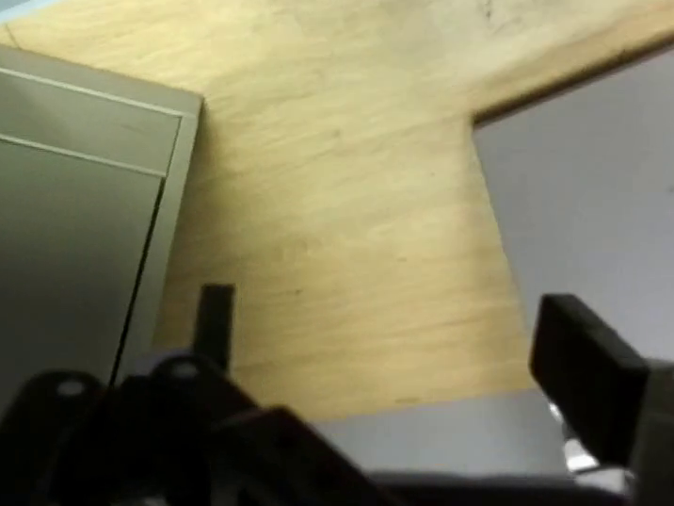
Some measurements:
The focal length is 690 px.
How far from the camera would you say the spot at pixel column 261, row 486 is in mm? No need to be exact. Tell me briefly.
Depth: 86 millimetres.

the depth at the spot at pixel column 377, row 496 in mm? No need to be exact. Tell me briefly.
Around 84 millimetres.

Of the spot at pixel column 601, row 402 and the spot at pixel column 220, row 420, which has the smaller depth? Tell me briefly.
Pretty sure it's the spot at pixel column 220, row 420.

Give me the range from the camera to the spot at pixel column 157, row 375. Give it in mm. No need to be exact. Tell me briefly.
117 millimetres.

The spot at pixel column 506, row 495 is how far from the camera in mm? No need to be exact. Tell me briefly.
Maybe 98 millimetres.

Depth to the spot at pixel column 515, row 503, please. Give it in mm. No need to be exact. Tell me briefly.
95 millimetres.

